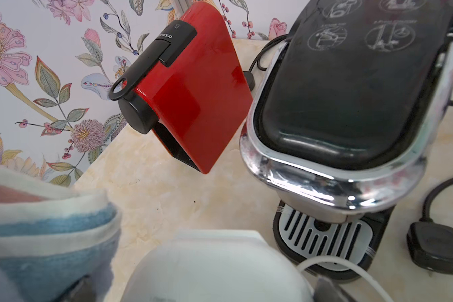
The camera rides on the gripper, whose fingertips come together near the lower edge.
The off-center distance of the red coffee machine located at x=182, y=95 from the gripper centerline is three centimetres to the left.
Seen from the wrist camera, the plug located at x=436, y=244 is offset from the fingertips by twenty-three centimetres to the right.
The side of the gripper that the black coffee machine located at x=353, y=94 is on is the right.
